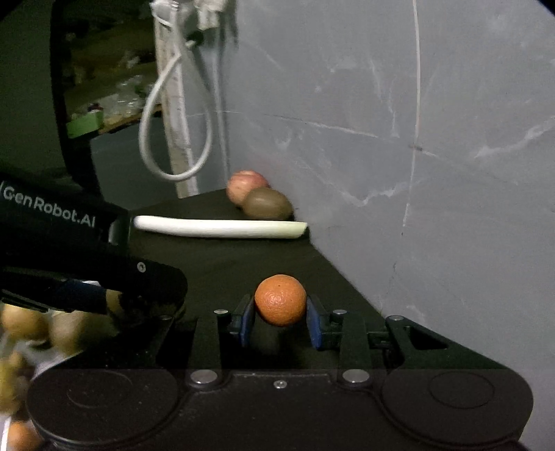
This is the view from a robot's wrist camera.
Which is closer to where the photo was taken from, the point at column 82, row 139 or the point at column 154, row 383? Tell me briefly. The point at column 154, row 383 is closer to the camera.
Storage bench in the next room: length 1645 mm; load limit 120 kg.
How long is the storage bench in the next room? The storage bench is 1645 mm long.
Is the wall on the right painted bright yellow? No, it's grey.
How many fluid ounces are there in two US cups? There are 16 US fluid ounces in two US cups.
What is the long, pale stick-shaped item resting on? The dark counter
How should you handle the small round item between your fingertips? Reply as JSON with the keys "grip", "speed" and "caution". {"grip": "gentle but secure, centred on both sides", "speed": "slow and smooth", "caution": "avoid squeezing hard, and lower it before letting go so it doesn't roll away"}
